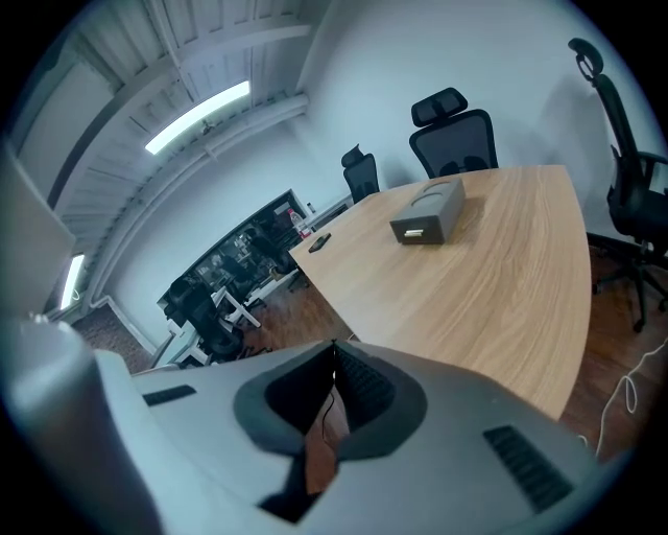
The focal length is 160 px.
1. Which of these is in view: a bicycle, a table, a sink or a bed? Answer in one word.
Table
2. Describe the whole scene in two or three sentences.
This is a wide-angle, tilted view of an office room with pale walls, bright ceiling lights and a dark wood-look floor. A light wooden table has a grey box and a small dark object on it, with office chairs around it. Part of a grey gripper fills the bottom of the view, and more furniture stands in the background.
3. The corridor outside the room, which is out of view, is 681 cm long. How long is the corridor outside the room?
The corridor is 681 cm long.
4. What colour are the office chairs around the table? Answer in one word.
Black
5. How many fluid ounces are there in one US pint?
There are 16 US fluid ounces in one US pint.
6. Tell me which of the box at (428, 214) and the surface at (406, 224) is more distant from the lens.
surface at (406, 224)
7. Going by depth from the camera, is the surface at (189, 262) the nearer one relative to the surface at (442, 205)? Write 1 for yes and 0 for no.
0
